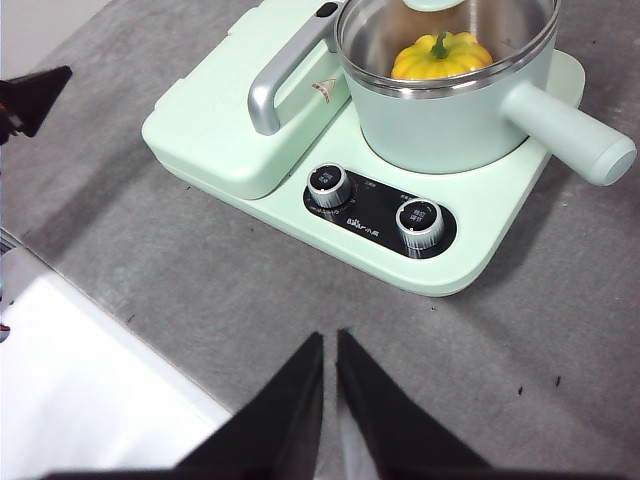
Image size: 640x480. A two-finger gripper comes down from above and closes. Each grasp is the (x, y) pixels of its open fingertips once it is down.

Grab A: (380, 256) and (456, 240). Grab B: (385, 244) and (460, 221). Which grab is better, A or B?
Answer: B

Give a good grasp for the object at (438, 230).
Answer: [[383, 234], [458, 221]]

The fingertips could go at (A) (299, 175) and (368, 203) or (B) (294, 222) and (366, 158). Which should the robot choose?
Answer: A

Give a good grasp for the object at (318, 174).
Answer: [[318, 157], [346, 227]]

